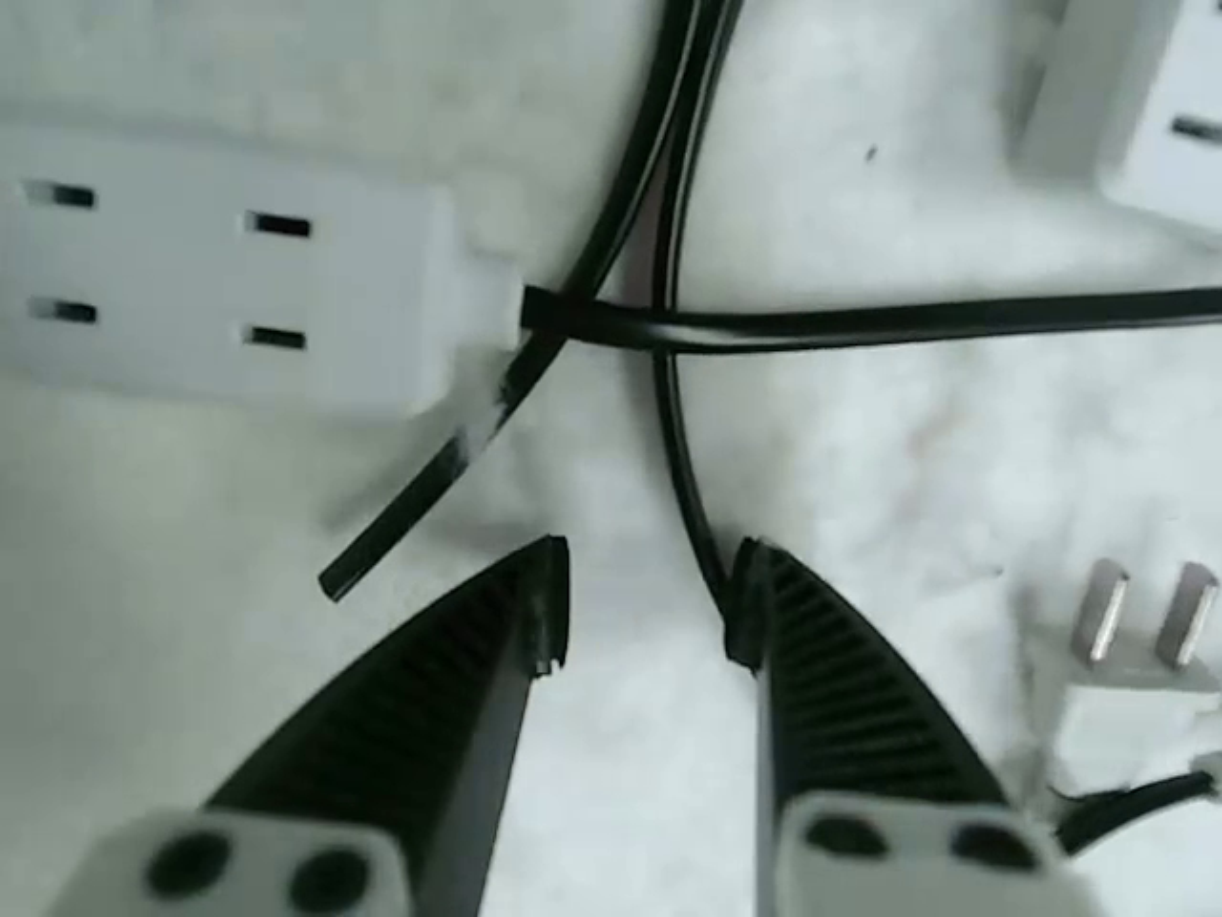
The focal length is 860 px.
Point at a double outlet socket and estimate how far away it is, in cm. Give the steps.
Position in the image: (212, 268)
Endpoints: (240, 398), (269, 151)
Size in the image = √((269 − 240)² + (398 − 151)²) = 249 px
Actual size ≈ 2.7 cm
Depth = focal length × actual size / size in the image = 860 × 2.7 / 249 = 9.3 cm
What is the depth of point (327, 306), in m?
0.094
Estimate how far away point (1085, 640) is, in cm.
12.4
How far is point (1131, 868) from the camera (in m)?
0.144
